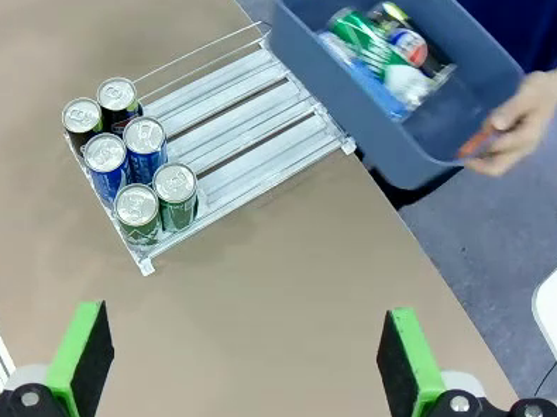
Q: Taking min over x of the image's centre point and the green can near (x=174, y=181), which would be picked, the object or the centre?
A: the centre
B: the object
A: B: the object
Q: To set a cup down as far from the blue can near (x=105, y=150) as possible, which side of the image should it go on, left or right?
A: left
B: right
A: B: right
